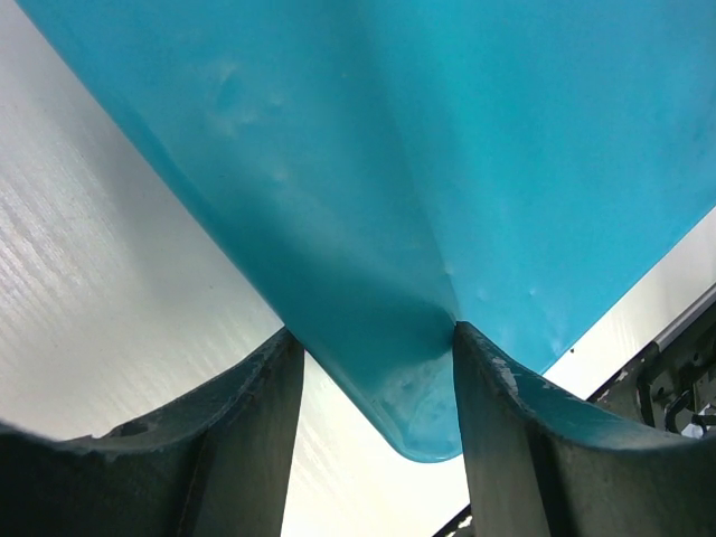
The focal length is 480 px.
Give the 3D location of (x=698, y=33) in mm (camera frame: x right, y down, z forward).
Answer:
(116, -80, 157)

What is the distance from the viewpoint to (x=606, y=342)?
0.938ft

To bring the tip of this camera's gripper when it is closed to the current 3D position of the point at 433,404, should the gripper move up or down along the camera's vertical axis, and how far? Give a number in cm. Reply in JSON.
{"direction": "down", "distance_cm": 2.4}

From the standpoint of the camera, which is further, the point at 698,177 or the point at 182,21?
the point at 698,177

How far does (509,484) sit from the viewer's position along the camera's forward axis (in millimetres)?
80

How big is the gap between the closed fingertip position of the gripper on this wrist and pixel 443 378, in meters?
0.026

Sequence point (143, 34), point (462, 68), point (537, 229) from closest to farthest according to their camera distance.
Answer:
point (143, 34) → point (462, 68) → point (537, 229)

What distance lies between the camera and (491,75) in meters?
0.132

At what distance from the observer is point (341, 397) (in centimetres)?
20.8

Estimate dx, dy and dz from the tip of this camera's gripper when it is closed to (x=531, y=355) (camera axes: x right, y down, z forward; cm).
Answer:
(5.4, 1.1, 1.4)

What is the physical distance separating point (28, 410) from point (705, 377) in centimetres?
39.5

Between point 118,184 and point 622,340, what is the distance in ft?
0.940

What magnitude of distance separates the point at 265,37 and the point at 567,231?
0.110m

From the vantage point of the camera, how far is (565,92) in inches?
5.61

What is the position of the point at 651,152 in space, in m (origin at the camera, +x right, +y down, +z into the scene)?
(0.103, -0.041, 0.163)

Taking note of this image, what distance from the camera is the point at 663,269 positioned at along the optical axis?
0.294 metres

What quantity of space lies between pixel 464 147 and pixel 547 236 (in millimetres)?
44

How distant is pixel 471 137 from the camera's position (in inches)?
5.26

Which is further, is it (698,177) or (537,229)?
(698,177)

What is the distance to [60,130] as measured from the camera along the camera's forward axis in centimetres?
14.2

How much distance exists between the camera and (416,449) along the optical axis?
153 millimetres

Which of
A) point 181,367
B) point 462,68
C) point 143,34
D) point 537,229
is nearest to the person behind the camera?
point 143,34

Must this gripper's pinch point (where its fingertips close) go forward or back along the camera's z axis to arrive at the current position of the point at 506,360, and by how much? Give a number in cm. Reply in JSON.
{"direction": "back", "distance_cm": 4.3}

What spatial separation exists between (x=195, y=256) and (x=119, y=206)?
2.8 centimetres

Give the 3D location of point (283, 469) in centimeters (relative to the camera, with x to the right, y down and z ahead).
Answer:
(-1.8, 4.8, 11.7)

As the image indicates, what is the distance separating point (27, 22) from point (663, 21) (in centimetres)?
19.0

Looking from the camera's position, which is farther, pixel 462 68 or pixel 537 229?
pixel 537 229
